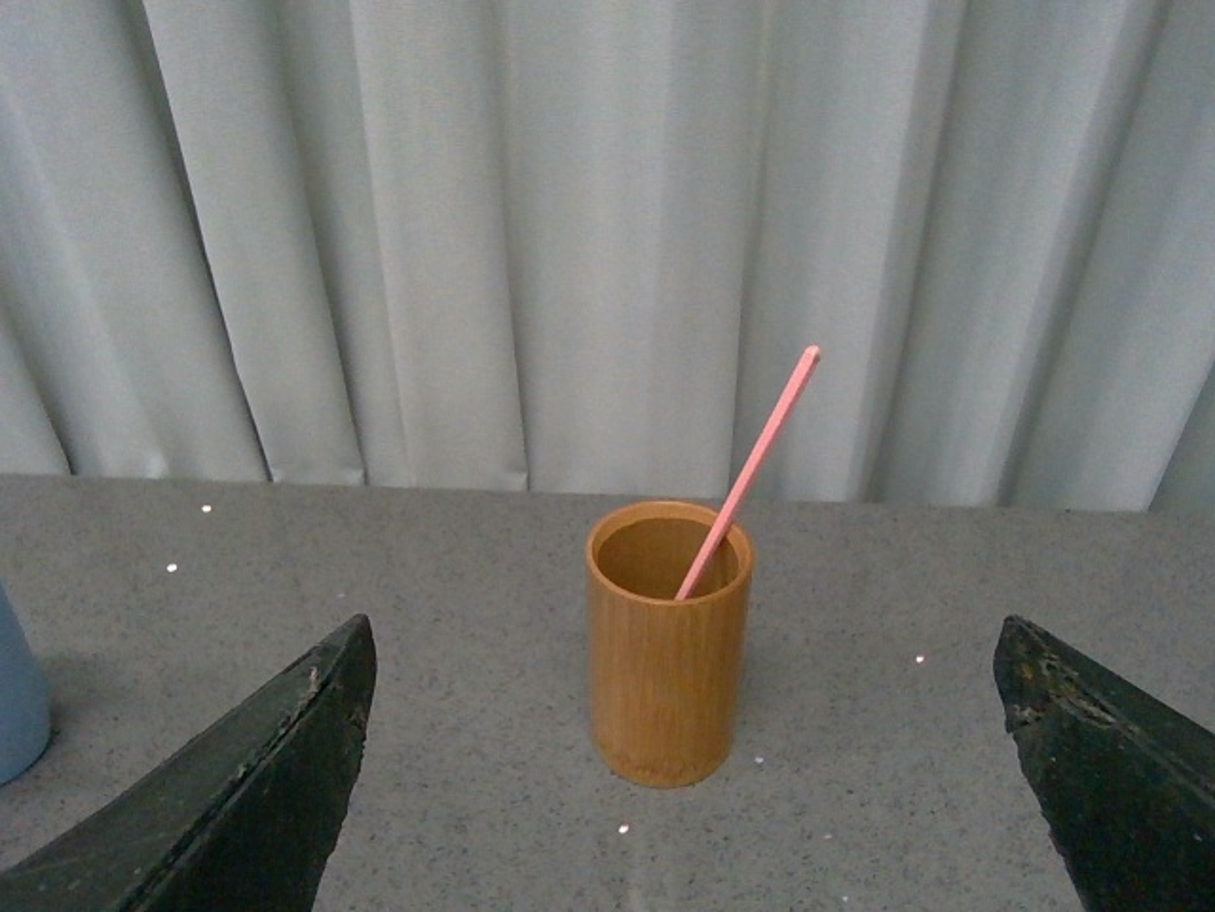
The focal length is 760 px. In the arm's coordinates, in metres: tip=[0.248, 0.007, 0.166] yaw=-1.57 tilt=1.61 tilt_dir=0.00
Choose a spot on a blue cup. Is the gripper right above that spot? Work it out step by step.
Blue cup: pixel (23, 684)
Spot straight below the gripper: below the image
Offset right in the image ≈ -0.325 m
Offset up in the image ≈ 0.218 m
Image right, in the arm's axes = (cos(yaw), sin(yaw)) = (cos(-1.57), sin(-1.57)) = (0.001, -1.000)
Image up, in the arm's axes = (-sin(yaw), cos(yaw)) = (1.000, 0.001)
Move = offset right × image right + offset up × image up = -0.325 × (0.001, -1.000) + 0.218 × (1.000, 0.001) = (0.218, 0.325) m
New position = tip + move = (0.248, 0.007) + (0.218, 0.325) = (0.466, 0.332) m
Length of the move = √(0.218² + 0.325²) = 0.391 m
Lined up (within 0.02 m)? 0.391 ≥ 0.02, so no
